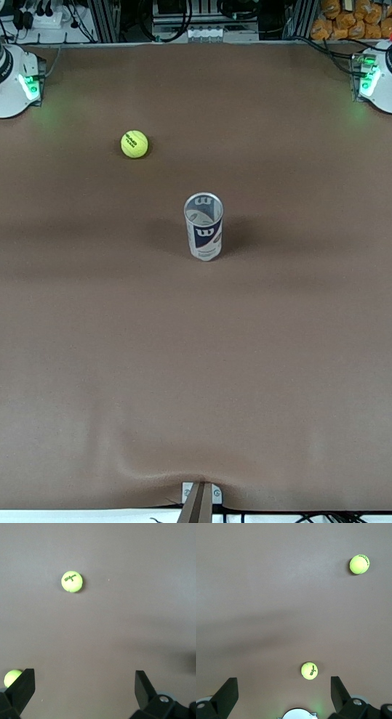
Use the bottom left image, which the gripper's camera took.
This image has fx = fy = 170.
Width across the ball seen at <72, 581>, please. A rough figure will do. Approximately 0.07 m.
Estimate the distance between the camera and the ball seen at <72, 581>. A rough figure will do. Approximately 0.53 m.
